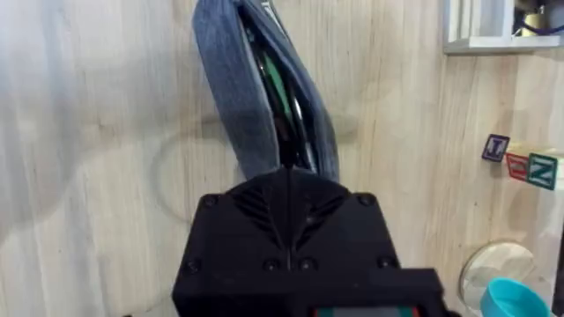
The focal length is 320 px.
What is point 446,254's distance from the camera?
384 millimetres

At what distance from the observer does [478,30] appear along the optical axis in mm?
323

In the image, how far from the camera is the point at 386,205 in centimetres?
36.2

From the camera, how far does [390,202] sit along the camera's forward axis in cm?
36.2

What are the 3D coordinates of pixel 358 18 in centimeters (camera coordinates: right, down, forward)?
(7.2, -13.6, 32.2)

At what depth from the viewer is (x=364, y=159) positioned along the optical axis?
0.349m

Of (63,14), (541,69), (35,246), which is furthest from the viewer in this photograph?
(541,69)

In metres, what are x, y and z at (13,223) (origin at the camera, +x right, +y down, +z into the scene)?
(-0.266, 0.068, 0.314)

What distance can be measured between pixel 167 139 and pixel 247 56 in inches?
5.54

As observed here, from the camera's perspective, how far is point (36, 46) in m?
0.289

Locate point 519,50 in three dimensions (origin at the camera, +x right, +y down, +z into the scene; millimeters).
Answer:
(244, -108, 336)

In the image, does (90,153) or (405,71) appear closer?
(90,153)

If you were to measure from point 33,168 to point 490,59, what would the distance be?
0.479 metres

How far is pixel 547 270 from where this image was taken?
16.03 inches

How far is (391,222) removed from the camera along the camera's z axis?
14.44 inches

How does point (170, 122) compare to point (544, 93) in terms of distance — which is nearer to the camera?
point (170, 122)

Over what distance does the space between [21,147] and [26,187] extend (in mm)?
40

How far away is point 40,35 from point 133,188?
0.160 m

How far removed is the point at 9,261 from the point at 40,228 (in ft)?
0.154

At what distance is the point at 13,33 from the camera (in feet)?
0.937

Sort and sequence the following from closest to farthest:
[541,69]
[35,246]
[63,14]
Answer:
[63,14] → [35,246] → [541,69]

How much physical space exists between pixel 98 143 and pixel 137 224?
0.294ft

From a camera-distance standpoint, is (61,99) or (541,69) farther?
(541,69)
